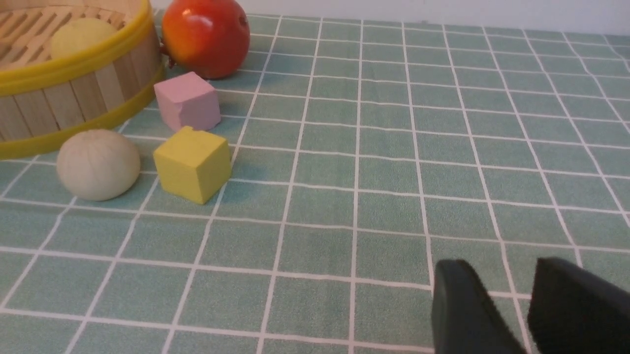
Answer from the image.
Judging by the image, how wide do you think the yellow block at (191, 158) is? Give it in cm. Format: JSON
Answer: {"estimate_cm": 5.4}
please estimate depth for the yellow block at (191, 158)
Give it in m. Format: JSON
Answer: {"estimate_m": 0.290}
